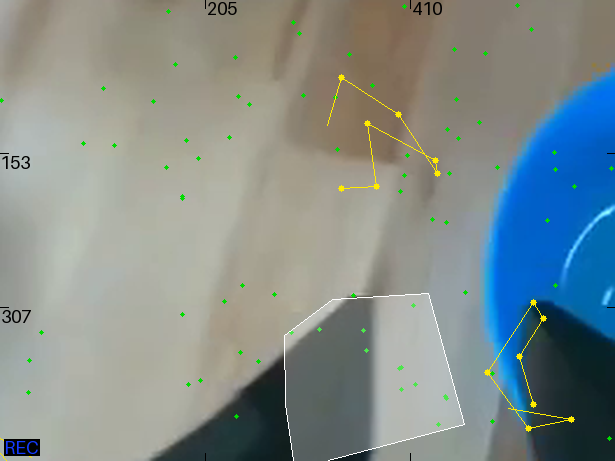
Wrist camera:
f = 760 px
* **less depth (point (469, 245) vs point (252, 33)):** Point (469, 245).
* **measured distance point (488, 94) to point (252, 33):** 8 cm.
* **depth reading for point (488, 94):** 22 cm.
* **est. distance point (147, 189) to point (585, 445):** 18 cm.
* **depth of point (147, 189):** 24 cm.
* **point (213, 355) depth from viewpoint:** 22 cm.
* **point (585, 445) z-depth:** 8 cm.
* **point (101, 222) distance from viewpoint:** 24 cm.
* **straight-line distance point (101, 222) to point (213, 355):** 6 cm.
